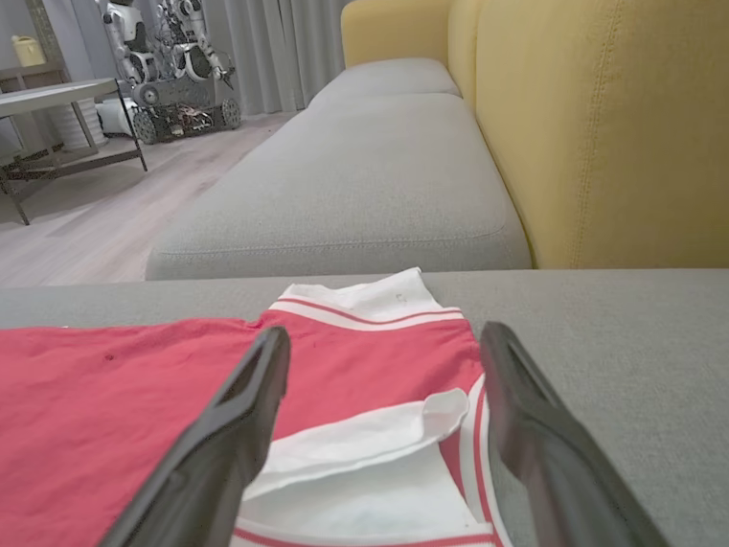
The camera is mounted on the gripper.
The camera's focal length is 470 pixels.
far object the point at (x=52, y=258) vs the point at (x=208, y=12) ... the point at (x=208, y=12)
the point at (x=389, y=76) z-depth ... 7 feet
the point at (x=24, y=135) z-depth ... 9 feet
distant one of the point at (x=653, y=480), the point at (x=123, y=27) ... the point at (x=123, y=27)
the point at (x=52, y=258) to the point at (x=208, y=12) straight line ... 9 feet
